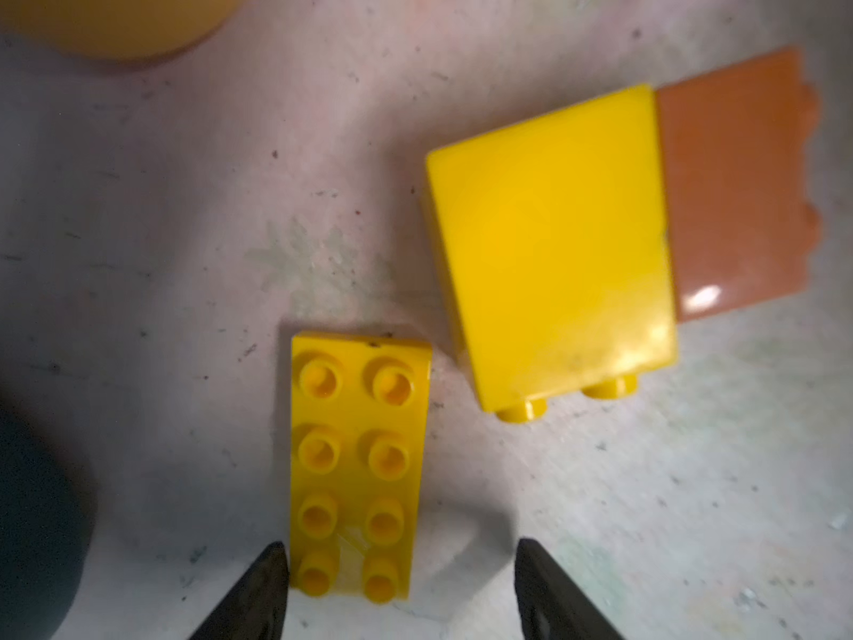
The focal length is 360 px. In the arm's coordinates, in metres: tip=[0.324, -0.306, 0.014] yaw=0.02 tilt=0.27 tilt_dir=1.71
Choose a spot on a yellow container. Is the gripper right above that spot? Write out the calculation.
Yellow container: at (117, 30)
Going straight down, the gripper lands at: (399, 551)
Gap right in the image: about -0.049 m
Gap up in the image: about 0.107 m
Image right, in the arm's axes = (cos(yaw), sin(yaw)) = (cos(0.02), sin(0.02)) = (1.000, 0.020)
Image up, in the arm's axes = (-sin(yaw), cos(yaw)) = (-0.020, 1.000)
Move = gap right * image right + gap up * image up = -0.049 * (1.000, 0.020) + 0.107 * (-0.020, 1.000) = (-0.051, 0.106) m
Goal = tip + move = (0.324, -0.306) + (-0.051, 0.106) = (0.273, -0.200) m
Length of the move = sqrt((-0.051)^2 + 0.106^2) = 0.118 m
Lined up (within 0.02 m)? 0.118 >= 0.02, so no
